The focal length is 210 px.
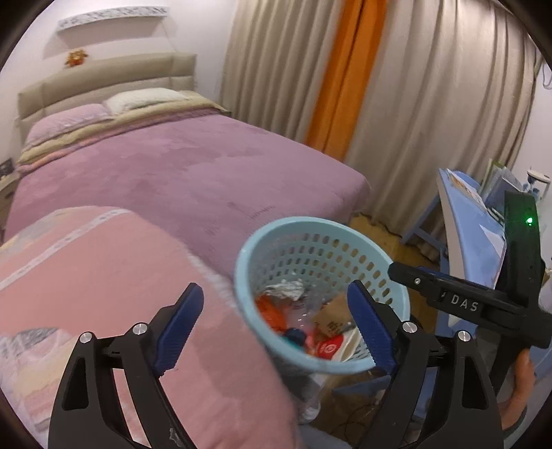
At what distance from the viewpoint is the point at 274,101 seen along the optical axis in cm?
179.4

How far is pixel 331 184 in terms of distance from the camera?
0.92m

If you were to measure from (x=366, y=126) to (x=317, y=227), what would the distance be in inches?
57.41

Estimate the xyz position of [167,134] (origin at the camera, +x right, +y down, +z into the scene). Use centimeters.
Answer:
(-65.2, -56.2, 105.4)

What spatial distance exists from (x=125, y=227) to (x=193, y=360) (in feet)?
0.65

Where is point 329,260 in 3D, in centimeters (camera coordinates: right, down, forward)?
(10.4, 6.1, 41.3)

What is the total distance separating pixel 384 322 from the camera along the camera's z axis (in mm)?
80

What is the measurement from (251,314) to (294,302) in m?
0.19

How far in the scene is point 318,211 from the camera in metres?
0.74

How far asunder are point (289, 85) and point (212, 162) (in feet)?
4.40

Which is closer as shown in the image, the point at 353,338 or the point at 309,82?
the point at 353,338

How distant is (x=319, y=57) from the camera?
4.312 feet

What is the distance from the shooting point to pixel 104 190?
22.60 inches

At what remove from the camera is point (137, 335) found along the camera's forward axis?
0.211 ft

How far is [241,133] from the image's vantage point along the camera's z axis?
1233 millimetres

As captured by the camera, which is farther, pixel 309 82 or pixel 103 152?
pixel 309 82

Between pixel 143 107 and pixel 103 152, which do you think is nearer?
pixel 103 152

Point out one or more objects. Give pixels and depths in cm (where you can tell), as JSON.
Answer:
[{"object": "blue desk", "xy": [473, 221]}, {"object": "pink quilt", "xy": [104, 269], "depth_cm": 18.7}, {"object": "purple bed", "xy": [179, 173], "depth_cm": 73.3}]
